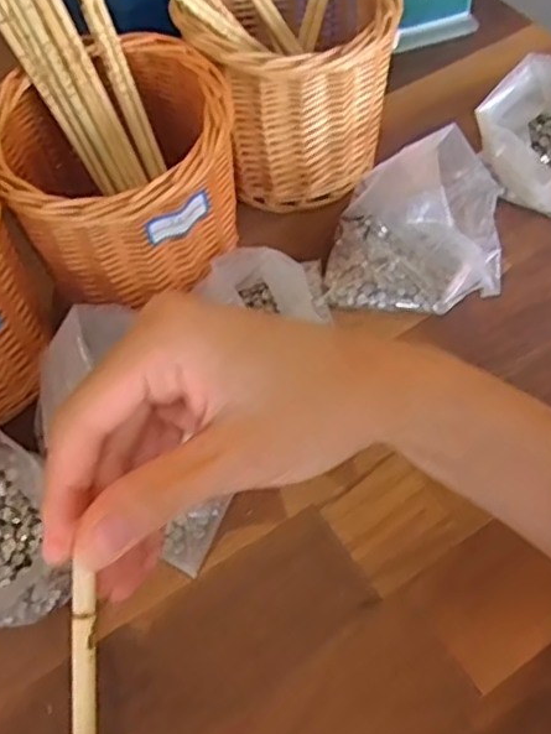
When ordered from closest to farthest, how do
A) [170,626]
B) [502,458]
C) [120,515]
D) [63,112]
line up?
[120,515] → [502,458] → [170,626] → [63,112]

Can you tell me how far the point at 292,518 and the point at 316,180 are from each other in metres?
0.279

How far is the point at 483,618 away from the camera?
452 mm

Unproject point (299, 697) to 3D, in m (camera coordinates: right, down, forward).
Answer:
(0.014, 0.188, 0.425)

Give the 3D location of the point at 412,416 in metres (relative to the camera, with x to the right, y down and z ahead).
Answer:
(0.050, 0.018, 0.266)

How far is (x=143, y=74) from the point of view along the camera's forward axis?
0.551 meters

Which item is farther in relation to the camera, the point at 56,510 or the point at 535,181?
the point at 535,181

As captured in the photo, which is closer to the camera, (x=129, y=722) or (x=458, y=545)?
(x=129, y=722)

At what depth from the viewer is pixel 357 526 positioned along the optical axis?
0.491m

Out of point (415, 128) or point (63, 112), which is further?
point (415, 128)

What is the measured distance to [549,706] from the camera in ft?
1.393

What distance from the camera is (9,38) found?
50.7cm

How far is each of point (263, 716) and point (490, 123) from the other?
1.512ft

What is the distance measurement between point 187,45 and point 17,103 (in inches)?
4.93

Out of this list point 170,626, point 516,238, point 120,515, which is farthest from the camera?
point 516,238

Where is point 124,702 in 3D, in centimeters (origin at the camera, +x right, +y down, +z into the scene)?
(-8.3, 18.4, 41.3)

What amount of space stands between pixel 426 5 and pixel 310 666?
2.073 feet

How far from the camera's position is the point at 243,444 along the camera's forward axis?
0.240m

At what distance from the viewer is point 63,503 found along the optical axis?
234 millimetres

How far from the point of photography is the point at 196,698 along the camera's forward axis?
0.423 m

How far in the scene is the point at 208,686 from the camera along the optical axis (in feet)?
1.408

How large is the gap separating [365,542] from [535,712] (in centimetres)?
13.8

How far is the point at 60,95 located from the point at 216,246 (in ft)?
0.487
